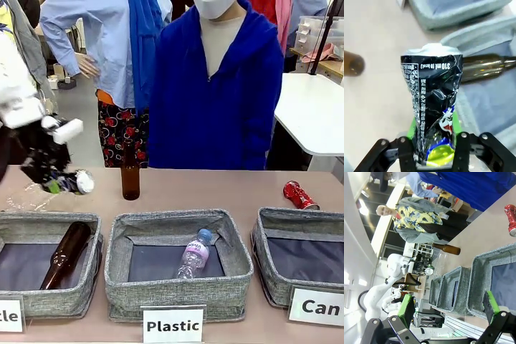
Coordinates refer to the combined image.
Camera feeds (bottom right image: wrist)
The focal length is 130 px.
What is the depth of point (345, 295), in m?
2.451
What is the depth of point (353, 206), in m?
2.219
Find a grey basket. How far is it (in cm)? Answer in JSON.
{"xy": [480, 280], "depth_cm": 52.9}
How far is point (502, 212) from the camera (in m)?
0.521
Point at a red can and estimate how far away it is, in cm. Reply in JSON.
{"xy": [513, 225], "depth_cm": 39.0}
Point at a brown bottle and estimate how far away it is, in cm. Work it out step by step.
Pixel: (447, 248)
Opposite edges: (432, 244), (460, 252)
Apparent size = √((460 - 432)² + (252 - 244)²) = 29 px
True size ≈ 19.2 cm
Distance = focal length · true size / apparent size = 130 · 19.2 / 29 = 86.1 cm
